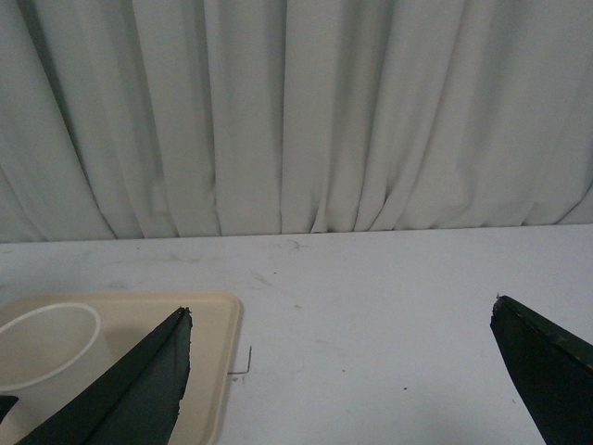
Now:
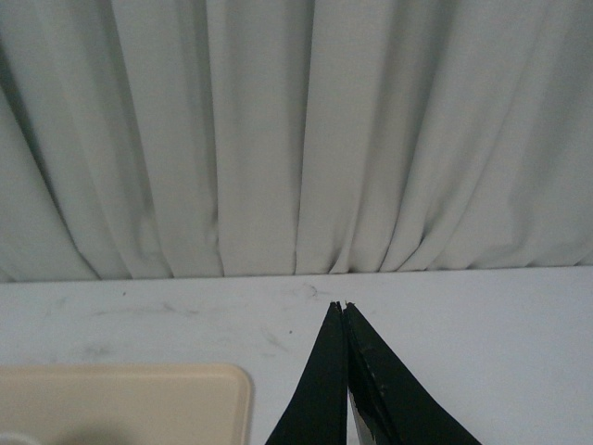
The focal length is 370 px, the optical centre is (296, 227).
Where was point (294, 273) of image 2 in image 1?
[280, 232]
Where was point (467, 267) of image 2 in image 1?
[429, 227]
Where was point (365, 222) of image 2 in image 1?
[337, 185]
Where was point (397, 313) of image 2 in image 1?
[364, 260]
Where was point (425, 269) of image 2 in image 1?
[393, 228]
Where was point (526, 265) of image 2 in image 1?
[480, 225]
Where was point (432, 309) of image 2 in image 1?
[394, 257]
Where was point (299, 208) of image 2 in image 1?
[282, 172]
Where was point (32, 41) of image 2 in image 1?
[71, 37]
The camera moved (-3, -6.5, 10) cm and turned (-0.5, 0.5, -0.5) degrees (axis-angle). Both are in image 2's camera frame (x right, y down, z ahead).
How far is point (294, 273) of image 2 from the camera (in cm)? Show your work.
Same point in image 1: (280, 232)
Lens distortion: small
Corrected for the turn = (280, 232) rotated by (0.5, -0.5, 0.5) degrees = (277, 229)
Disparity in y = 229 - 273 = -44 px
Pixels from centre = 229 - 227 = 2 px
Depth = (focal length × move down - pixels from centre × move ahead) / disparity = (370 × (-6.5) - 2 × 10) / (-44) = (-2405 - 20) / (-44) = -2425 / (-44) = 55.1 cm
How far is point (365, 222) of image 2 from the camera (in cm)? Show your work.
Same point in image 1: (337, 185)
Lens distortion: small
Corrected for the turn = (337, 185) rotated by (0.5, -0.5, 0.5) degrees = (334, 182)
Disparity in y = 182 - 222 = -40 px
Pixels from centre = 182 - 227 = -45 px
Depth = (focal length × move down - pixels from centre × move ahead) / disparity = (370 × (-6.5) - (-45) × 10) / (-40) = (-2405 - (-450)) / (-40) = -1955 / (-40) = 48.9 cm
